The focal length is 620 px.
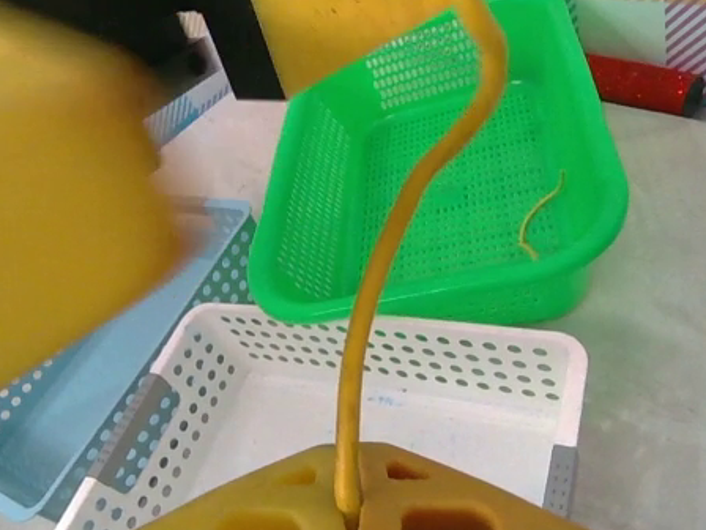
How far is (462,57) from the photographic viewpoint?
0.645 m

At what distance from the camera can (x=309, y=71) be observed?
12.4cm

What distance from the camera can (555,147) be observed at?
55.2cm

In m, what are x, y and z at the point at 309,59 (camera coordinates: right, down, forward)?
(-0.009, -0.041, 0.121)

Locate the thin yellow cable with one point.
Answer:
(385, 259)

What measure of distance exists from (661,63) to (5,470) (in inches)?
27.62

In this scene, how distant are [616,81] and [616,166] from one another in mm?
228

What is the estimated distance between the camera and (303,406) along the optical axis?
1.582 ft

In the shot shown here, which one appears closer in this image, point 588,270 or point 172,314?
point 588,270

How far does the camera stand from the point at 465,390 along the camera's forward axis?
1.397ft

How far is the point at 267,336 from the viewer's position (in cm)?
47.3

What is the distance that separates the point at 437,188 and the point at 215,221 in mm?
213

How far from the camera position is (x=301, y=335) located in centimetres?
45.3

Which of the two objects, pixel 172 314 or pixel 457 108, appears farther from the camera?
pixel 457 108

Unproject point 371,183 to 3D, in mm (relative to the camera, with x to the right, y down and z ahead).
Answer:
(18, -83, 628)

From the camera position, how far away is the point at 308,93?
616mm

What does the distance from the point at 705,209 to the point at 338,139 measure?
341 mm

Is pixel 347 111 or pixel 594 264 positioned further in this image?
pixel 347 111
